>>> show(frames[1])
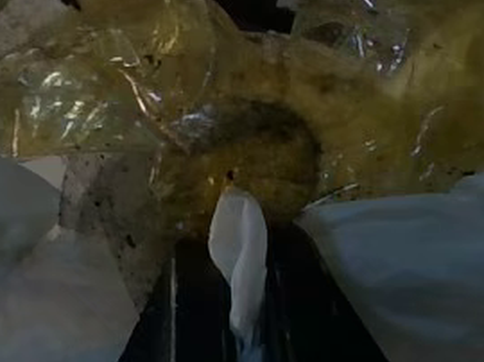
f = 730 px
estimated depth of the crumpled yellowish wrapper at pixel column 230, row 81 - 111 mm
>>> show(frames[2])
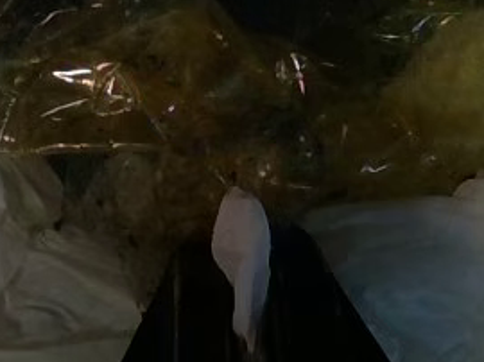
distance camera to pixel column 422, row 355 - 108 mm
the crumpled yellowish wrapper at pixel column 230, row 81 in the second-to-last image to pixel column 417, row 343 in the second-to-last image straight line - 47 mm
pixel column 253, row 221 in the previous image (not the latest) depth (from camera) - 96 mm
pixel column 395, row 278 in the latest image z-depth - 108 mm
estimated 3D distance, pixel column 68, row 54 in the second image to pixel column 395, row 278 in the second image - 58 mm
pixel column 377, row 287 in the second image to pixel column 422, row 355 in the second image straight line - 11 mm
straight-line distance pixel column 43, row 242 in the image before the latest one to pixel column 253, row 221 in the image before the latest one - 43 mm
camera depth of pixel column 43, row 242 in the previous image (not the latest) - 121 mm
